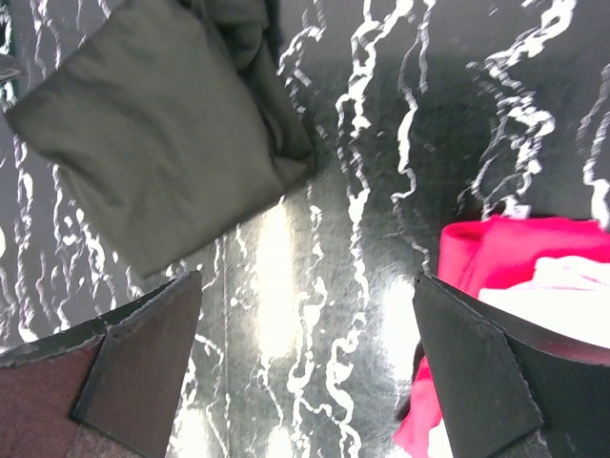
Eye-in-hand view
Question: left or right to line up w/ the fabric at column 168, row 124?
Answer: left

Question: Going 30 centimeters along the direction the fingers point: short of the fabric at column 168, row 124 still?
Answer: No.

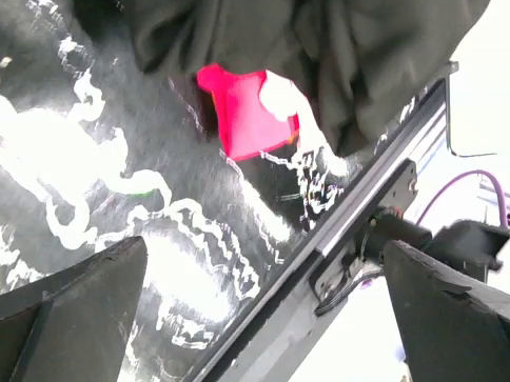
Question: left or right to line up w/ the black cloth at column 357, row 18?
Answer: right

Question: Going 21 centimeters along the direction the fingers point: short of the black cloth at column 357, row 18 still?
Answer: No.

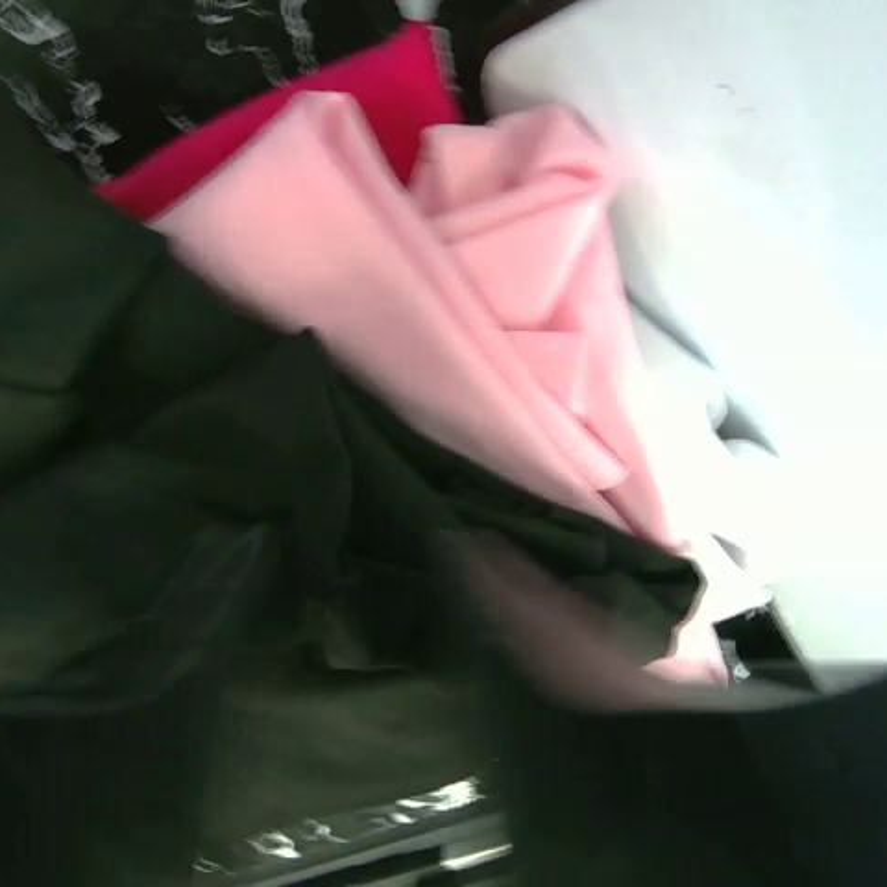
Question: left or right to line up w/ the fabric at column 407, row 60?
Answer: right

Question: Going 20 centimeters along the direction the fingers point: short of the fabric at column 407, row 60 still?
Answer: No.

